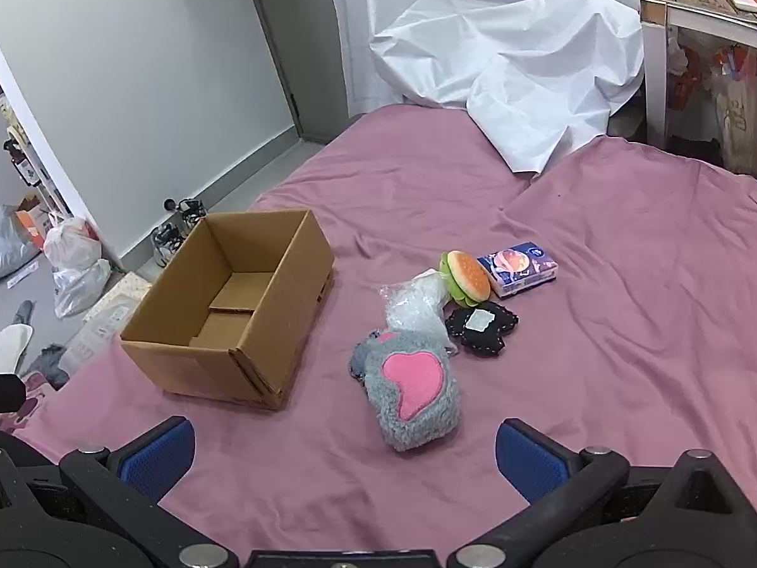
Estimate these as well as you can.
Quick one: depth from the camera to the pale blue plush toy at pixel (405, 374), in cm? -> 34.4 cm
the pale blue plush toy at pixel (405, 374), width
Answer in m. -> 0.066 m
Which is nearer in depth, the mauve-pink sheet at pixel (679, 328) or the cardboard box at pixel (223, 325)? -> the mauve-pink sheet
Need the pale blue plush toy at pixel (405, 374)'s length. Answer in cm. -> 9.5 cm
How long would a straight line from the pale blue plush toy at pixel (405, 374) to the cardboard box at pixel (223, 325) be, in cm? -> 27.9 cm
